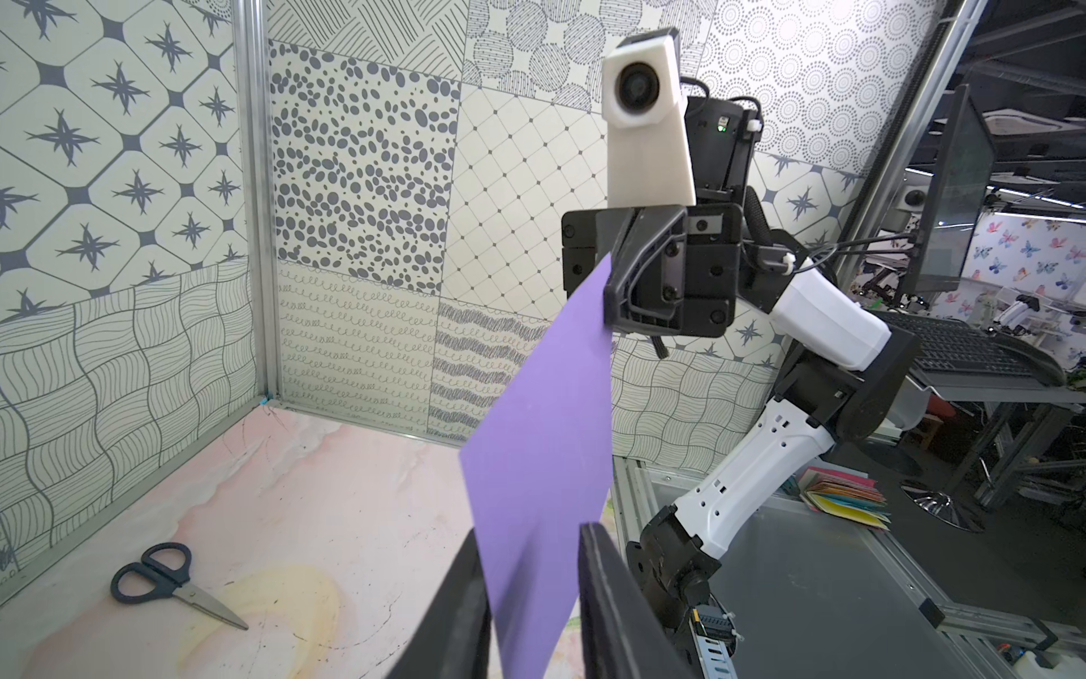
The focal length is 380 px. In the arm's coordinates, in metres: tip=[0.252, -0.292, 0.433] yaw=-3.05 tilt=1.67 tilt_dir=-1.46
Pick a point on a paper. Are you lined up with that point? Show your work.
Paper: at (541, 459)
Going straight down, the gripper lands at: (536, 546)
Offset right in the image: about 0.000 m
Offset up in the image: about 0.012 m
Image right, in the arm's axes = (cos(yaw), sin(yaw)) = (cos(-3.05), sin(-3.05)) = (-0.996, -0.091)
Image up, in the arm's axes = (-sin(yaw), cos(yaw)) = (0.091, -0.996)
Move = offset right * image right + offset up * image up = 0.000 * (-0.996, -0.091) + 0.012 * (0.091, -0.996) = (0.001, -0.012) m
Goal = tip + move = (0.252, -0.292) + (0.001, -0.012) = (0.253, -0.304) m
Length of the move = sqrt(0.001^2 + (-0.012)^2) = 0.012 m
Lined up (within 0.02 m)? 0.012 < 0.02, so yes
